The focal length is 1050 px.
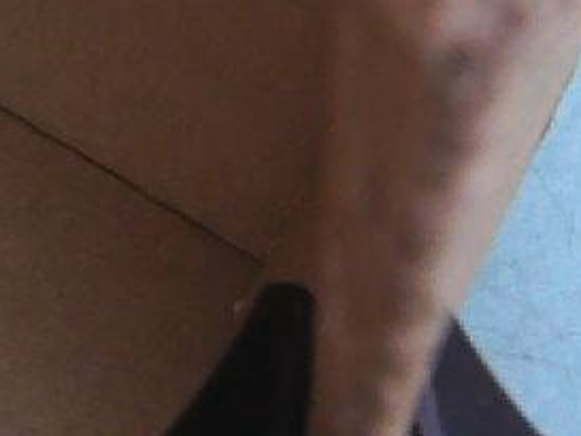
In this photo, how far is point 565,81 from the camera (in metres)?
0.262

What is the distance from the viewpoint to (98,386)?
0.764ft

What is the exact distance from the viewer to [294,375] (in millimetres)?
98

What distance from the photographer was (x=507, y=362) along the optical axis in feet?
0.757

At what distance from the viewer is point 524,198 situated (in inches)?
9.77

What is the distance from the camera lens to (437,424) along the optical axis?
9.0cm
